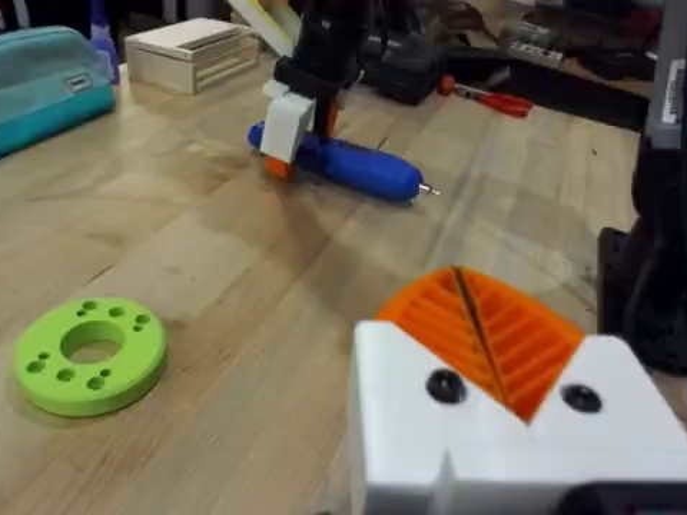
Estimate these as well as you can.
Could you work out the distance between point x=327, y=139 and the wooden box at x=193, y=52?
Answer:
27.0cm
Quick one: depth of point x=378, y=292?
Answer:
44.7cm
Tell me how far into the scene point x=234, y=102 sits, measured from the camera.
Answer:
73.5cm
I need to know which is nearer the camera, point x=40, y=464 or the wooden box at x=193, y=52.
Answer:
Point x=40, y=464
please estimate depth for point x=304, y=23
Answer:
49.3cm
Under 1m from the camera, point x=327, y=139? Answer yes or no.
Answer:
Yes
